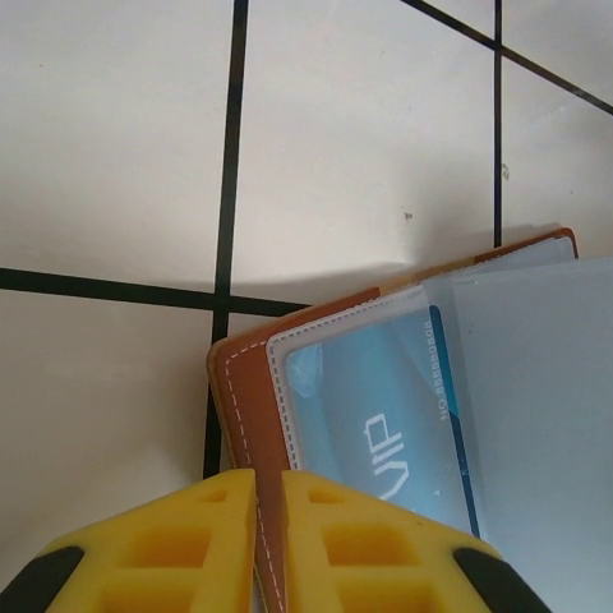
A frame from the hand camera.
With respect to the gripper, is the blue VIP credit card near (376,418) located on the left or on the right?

Right, judging by the image.

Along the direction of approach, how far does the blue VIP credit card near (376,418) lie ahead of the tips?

3.0 cm or so.

